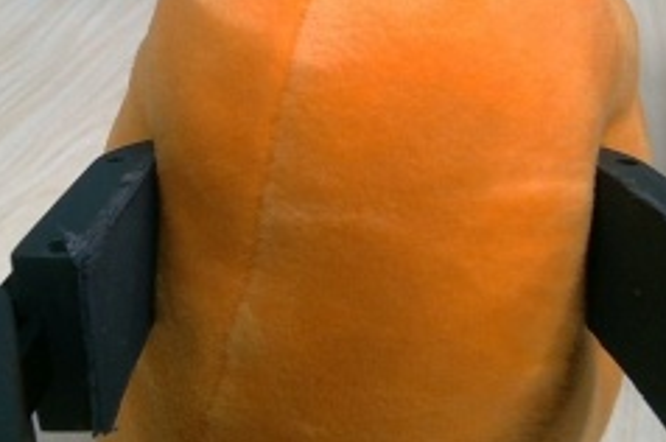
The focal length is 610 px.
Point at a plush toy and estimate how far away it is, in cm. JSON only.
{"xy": [373, 172], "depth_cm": 7.0}
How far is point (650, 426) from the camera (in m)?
0.173
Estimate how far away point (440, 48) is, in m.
0.071
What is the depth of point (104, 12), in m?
0.286
